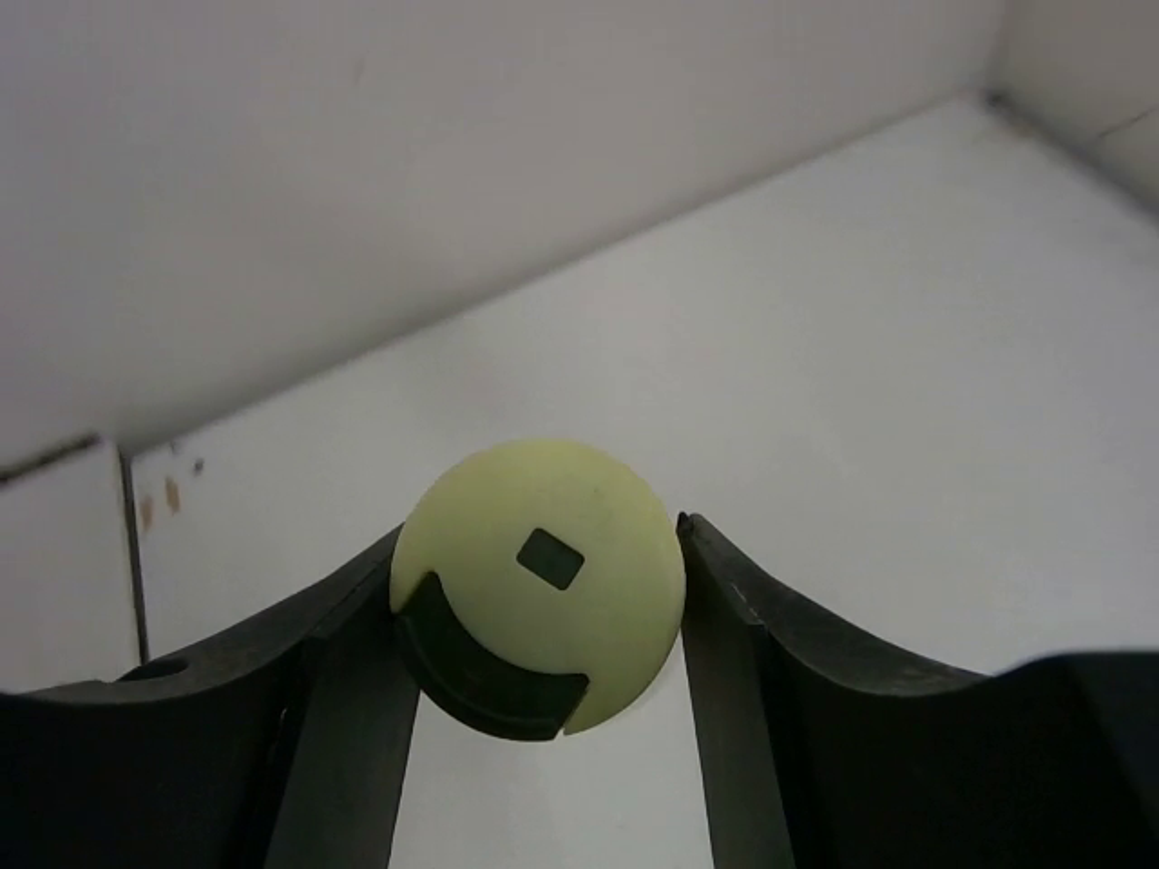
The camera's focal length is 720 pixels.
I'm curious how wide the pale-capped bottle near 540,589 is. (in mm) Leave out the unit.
46
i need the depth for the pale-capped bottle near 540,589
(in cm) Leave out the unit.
10.9
